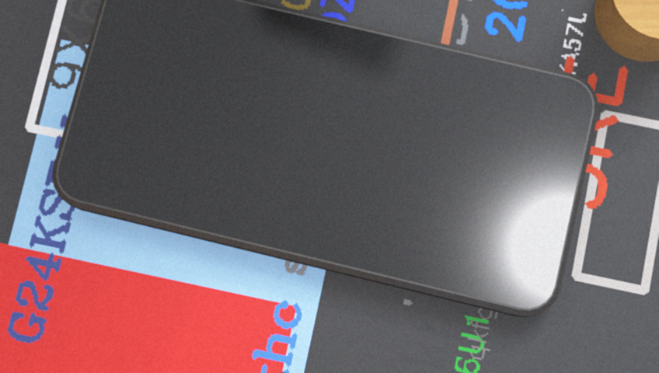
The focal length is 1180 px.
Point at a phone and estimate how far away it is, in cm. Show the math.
Position in the image: (332, 147)
Edge pixels: (77, 85), (578, 203)
Apparent span = √((578 - 77)² + (203 - 85)²) = 515 px
True span ≈ 14.2 cm
Distance from the camera = focal length · true span / apparent span = 1180 · 14.2 / 515 = 32.5 cm
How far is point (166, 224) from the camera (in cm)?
32.2
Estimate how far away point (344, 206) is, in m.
0.322
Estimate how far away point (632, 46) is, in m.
0.326
